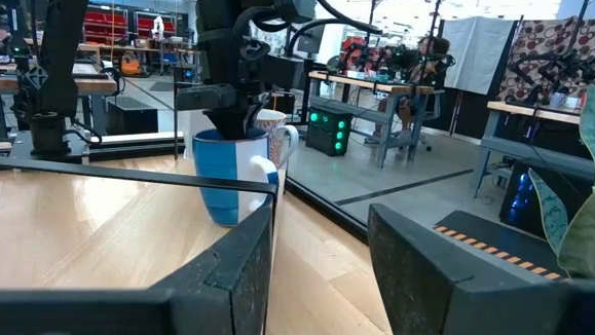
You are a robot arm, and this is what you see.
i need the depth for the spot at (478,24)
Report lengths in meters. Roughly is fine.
3.9m

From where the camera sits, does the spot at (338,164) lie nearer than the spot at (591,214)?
No

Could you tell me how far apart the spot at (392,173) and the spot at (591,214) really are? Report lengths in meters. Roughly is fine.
3.2m

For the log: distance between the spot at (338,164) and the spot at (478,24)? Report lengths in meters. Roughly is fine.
2.4m

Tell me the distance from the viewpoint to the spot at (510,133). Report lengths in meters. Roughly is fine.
2.7m

